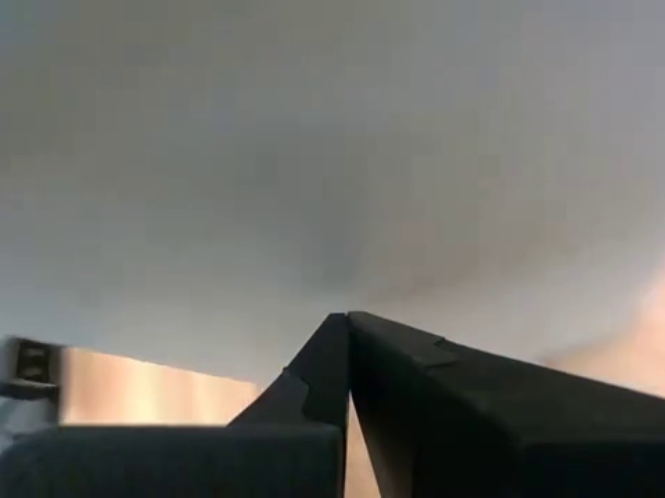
Operator: From where the camera sits, does the spot at pixel [432, 361] lie nearer than the spot at pixel [187, 267]? Reply YES or NO.
Robot: YES
Operator: how far away is the spot at pixel [184, 417] from the camera in this shot
Measure in cm. A rough figure will do.
Robot: 32 cm
Operator: distance from camera to the spot at pixel [502, 406] (cm)? A rough figure will do.
Robot: 5 cm
Operator: The spot at pixel [117, 206] or the spot at pixel [427, 352], which one's closer?
Robot: The spot at pixel [427, 352]
Operator: Estimate the distance from the camera to the spot at pixel [93, 255]. Measure in cm. A rough figure will do.
Robot: 11 cm
Operator: Please compute the straight-line distance between the spot at pixel [432, 361] and the spot at pixel [184, 417]. Measure in cm. A rough figure will do.
Robot: 29 cm
Operator: Straight-line distance, the spot at pixel [187, 267] to the spot at pixel [93, 255] (cm)? A rough figure will do.
Robot: 2 cm
